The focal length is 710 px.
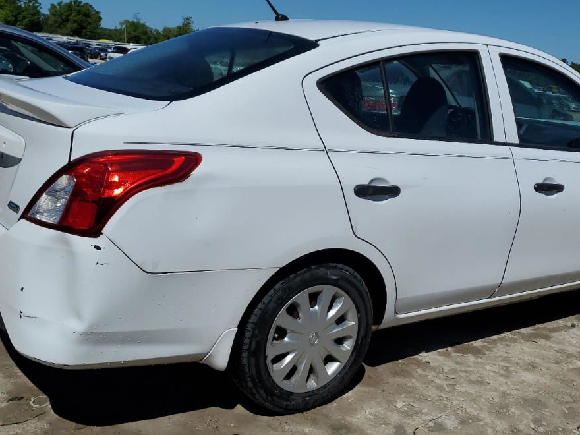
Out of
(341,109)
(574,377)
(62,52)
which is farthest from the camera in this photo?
(62,52)

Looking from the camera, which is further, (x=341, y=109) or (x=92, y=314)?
(x=341, y=109)

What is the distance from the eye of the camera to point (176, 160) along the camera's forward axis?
2.54 m

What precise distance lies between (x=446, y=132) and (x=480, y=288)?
0.82 m

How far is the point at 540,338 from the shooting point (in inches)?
171

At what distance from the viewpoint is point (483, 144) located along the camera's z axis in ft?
11.4

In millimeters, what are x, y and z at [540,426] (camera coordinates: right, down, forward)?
(1163, 969, 3228)

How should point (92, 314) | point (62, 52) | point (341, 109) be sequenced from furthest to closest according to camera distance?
point (62, 52) > point (341, 109) > point (92, 314)

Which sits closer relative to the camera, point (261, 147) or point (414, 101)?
point (261, 147)

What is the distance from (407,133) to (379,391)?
1.26m

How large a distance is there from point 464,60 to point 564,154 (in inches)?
32.4

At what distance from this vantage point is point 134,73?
3.31 meters

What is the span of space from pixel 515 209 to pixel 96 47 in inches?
2268

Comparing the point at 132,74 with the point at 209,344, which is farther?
the point at 132,74

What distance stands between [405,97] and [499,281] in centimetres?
110

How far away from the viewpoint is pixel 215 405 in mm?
3215

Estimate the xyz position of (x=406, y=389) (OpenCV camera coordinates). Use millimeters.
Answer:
(578, 856, 3489)

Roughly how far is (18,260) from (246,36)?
155cm

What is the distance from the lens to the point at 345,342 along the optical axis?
124 inches

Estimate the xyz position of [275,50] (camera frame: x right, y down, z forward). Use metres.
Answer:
(-0.06, -0.72, 3.11)

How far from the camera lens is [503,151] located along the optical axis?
355cm

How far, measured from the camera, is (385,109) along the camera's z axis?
10.4 feet

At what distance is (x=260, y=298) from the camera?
283 centimetres
